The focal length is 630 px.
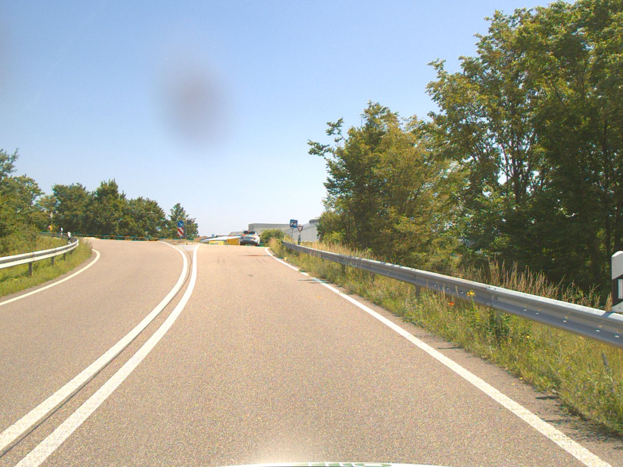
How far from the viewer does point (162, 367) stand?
7180 mm

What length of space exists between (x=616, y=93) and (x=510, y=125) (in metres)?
7.20

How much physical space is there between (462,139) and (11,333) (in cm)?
1526

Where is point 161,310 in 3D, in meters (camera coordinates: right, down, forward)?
(-2.94, 1.43, 12.26)

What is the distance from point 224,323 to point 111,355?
2.76 m

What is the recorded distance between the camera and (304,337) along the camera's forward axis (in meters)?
9.20

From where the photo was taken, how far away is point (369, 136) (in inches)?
1381

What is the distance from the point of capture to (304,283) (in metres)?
18.5

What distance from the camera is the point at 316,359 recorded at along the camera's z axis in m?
7.59

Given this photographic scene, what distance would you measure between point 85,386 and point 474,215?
42.1 feet

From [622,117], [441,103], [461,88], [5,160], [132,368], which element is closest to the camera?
[132,368]

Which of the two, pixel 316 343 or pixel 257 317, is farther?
pixel 257 317

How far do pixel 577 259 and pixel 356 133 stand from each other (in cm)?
2749

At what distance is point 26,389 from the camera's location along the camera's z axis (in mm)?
6246

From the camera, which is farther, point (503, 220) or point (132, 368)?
point (503, 220)

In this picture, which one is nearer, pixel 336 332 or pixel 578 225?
pixel 336 332

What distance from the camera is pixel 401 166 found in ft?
108

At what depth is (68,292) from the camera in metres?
15.9

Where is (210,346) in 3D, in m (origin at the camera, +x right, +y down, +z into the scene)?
(-1.36, 1.45, 8.48)

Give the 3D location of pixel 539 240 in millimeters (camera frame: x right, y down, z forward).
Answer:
(5851, 170, 16161)

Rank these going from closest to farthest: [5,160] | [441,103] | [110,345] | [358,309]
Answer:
[110,345]
[358,309]
[441,103]
[5,160]

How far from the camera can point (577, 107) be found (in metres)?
15.9

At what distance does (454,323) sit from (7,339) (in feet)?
21.5
